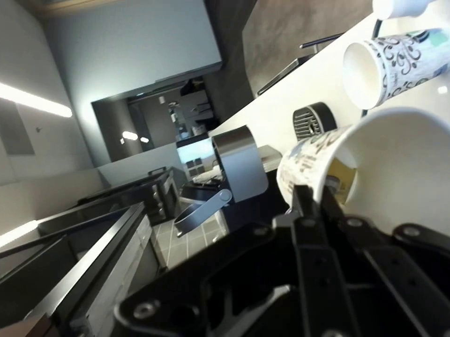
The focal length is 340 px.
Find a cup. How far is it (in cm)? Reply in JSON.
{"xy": [392, 62], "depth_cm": 40.5}
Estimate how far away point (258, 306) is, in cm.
11.8
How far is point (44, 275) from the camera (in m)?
0.998
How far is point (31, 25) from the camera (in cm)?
373.8
